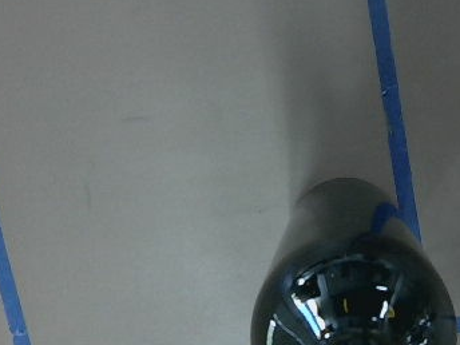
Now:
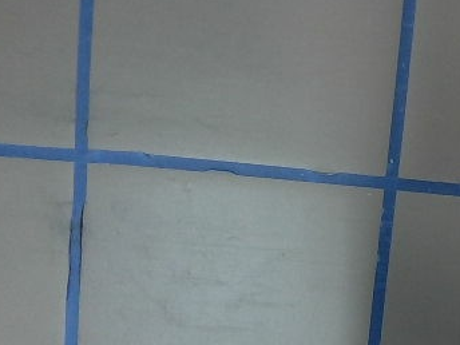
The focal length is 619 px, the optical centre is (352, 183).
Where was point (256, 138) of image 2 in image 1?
out of view
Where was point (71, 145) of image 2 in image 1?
hidden
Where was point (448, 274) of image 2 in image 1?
out of view
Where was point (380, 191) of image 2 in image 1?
out of view
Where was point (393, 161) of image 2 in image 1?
out of view
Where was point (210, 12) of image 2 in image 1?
out of view
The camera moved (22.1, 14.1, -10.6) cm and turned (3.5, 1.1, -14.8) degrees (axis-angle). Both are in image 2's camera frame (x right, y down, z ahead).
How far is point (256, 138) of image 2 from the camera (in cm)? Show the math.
Match in image 1: out of view, so can't triangulate
Depth by eye ≈ 47.6 cm
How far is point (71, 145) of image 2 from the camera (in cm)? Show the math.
Match in image 1: hidden, so can't triangulate
Depth by eye ≈ 47.5 cm
